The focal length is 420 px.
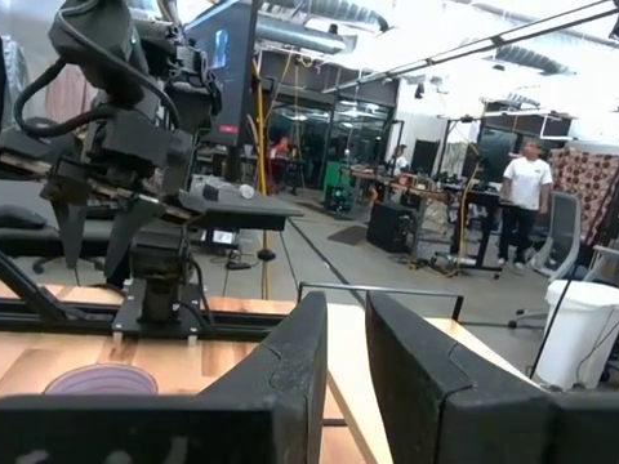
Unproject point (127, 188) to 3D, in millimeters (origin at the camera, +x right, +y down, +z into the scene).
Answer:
(-170, -40, 390)

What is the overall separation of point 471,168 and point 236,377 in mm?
4692

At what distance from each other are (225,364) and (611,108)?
5.82 metres

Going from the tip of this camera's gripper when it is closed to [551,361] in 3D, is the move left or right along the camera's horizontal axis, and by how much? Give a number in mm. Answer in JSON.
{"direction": "right", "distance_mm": 1381}

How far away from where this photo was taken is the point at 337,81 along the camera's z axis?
218.38 inches

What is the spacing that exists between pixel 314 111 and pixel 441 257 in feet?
8.34

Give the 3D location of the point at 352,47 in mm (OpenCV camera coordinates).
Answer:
(539, -2303, 5202)

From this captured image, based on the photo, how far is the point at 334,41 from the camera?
5110mm

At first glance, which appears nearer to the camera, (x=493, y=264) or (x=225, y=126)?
(x=225, y=126)

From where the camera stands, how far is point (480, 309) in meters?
3.55

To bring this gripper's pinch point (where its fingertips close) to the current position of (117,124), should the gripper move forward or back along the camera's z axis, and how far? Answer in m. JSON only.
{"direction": "forward", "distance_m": 0.245}

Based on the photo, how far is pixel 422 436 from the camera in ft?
0.22

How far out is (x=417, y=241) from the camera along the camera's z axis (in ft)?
15.60

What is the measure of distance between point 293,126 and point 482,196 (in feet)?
8.52

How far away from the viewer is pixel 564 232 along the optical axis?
2.99 m

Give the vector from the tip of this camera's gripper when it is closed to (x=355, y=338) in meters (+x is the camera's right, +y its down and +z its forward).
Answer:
(0.035, 0.087, 0.306)

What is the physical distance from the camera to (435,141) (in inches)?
211.55

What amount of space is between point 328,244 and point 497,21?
113.02 inches

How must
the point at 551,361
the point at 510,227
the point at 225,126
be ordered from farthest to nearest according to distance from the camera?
the point at 510,227
the point at 551,361
the point at 225,126

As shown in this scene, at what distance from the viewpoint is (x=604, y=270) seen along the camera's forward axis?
3.17m

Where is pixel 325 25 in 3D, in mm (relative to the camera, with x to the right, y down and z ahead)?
(201, -2563, 5172)

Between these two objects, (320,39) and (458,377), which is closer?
(458,377)

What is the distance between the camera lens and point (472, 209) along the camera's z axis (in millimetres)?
4647

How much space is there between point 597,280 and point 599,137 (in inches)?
110.18

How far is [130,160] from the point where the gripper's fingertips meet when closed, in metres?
0.33

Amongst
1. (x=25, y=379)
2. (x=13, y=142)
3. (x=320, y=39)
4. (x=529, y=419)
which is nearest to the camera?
(x=529, y=419)

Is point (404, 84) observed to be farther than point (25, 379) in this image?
Yes
